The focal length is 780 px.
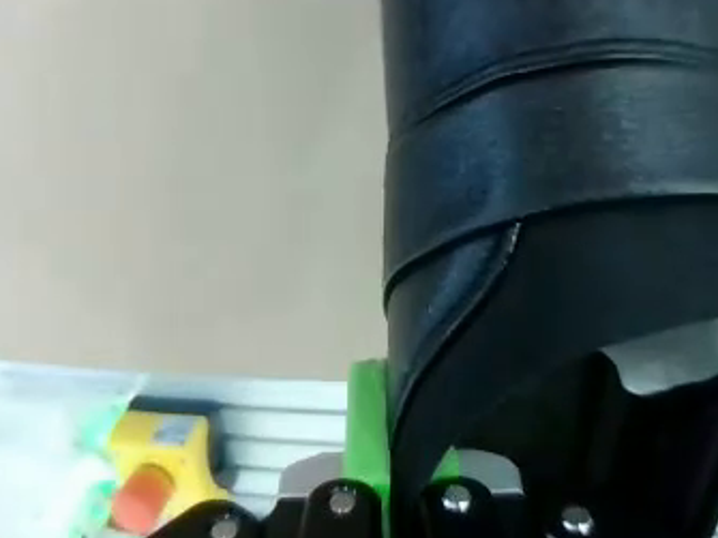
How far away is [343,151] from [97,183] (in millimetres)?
127

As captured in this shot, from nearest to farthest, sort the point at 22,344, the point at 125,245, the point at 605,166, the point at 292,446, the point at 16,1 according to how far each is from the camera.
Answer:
the point at 605,166 → the point at 16,1 → the point at 125,245 → the point at 22,344 → the point at 292,446

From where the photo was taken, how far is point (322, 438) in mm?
587

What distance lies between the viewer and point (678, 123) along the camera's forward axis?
8.8 centimetres

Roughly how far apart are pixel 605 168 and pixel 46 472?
0.605 metres

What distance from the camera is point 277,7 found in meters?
0.303

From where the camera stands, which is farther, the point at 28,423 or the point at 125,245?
the point at 28,423

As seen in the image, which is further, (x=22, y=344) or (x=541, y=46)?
(x=22, y=344)

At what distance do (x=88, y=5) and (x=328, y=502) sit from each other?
11.40 inches

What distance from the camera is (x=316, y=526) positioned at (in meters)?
0.098

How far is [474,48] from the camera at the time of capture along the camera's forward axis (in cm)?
9.9

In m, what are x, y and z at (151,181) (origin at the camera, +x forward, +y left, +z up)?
(0.354, 0.097, 0.040)

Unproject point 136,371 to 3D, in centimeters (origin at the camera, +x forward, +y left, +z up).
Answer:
(41.1, 12.1, -5.7)

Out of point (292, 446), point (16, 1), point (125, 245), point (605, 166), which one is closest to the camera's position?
point (605, 166)

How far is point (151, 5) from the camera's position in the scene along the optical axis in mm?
315

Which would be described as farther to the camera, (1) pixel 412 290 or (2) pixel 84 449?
(2) pixel 84 449

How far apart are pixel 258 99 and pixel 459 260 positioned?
0.791ft

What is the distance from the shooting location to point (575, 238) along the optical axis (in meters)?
0.091

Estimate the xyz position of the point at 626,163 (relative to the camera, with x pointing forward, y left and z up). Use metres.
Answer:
(0.088, -0.032, 0.012)

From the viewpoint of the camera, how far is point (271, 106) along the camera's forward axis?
323mm

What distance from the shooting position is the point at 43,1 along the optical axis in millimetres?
326

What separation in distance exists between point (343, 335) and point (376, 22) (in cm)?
14.7

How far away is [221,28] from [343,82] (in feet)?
0.188
